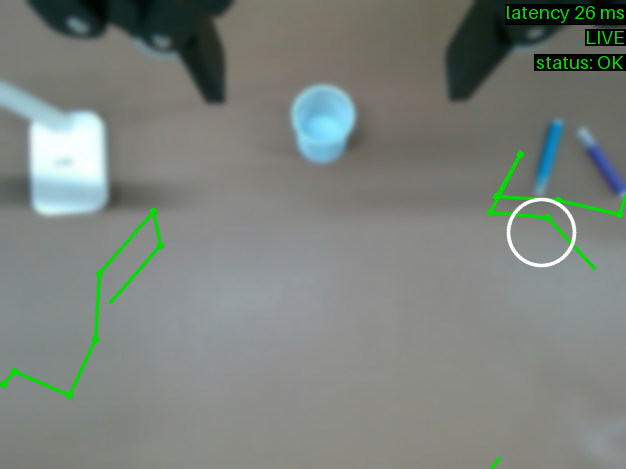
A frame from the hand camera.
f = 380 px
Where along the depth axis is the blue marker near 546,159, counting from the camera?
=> 631 mm.
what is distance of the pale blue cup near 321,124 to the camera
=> 621 mm.
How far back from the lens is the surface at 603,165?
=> 634 mm.
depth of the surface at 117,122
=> 640 mm.
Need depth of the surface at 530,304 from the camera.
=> 620 mm.
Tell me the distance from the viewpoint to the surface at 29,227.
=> 622 mm.
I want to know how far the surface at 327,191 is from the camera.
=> 633 mm.
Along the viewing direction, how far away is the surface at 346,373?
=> 608 mm.
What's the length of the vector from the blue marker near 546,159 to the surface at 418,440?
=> 508 mm.
